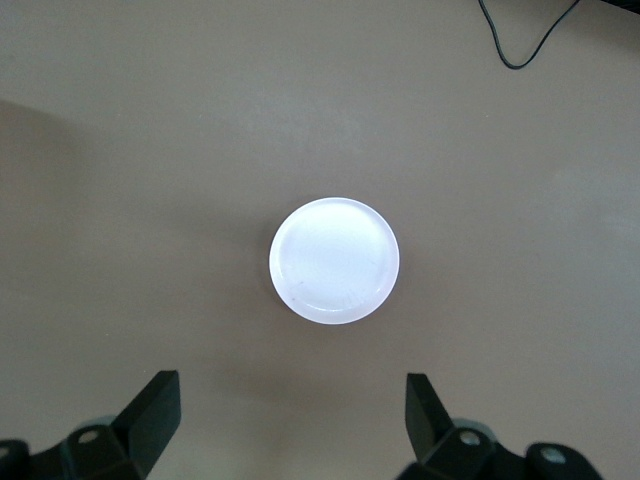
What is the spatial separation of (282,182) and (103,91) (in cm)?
26.8

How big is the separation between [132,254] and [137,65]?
259 millimetres

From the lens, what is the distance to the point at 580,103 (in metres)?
0.546

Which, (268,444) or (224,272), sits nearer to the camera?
(224,272)

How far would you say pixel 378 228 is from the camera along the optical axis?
55.5 centimetres

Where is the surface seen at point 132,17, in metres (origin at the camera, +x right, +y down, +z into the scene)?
(-0.249, -0.294, 0.502)

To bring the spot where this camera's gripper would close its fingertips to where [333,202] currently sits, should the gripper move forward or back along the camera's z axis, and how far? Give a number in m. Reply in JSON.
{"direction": "forward", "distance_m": 0.383}

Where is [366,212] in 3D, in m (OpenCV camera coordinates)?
(0.062, -0.041, 0.549)

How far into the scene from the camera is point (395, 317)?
591mm

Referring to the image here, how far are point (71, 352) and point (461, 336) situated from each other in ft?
1.956

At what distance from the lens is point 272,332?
0.587m

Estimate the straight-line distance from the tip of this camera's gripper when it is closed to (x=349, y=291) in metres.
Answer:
0.416

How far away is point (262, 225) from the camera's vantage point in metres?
0.558

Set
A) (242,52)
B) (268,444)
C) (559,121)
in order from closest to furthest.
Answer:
(242,52)
(559,121)
(268,444)

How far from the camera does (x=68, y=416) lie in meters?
0.596

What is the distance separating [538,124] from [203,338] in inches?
22.92

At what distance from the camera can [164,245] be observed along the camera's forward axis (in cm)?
55.6

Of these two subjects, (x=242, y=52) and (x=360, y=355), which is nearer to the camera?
(x=242, y=52)

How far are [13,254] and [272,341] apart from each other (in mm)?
392

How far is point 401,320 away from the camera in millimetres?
592

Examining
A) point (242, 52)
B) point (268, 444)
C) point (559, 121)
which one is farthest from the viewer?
point (268, 444)

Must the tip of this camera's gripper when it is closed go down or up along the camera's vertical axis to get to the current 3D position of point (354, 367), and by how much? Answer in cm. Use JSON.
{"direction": "down", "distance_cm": 13.7}

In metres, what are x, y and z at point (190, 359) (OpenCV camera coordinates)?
(-0.202, 0.180, 0.588)

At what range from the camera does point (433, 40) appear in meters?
0.523

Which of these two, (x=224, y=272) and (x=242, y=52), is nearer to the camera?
(x=242, y=52)

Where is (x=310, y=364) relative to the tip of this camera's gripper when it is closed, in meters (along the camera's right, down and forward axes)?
(-0.008, 0.131, 0.435)

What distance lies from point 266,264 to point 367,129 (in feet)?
0.789
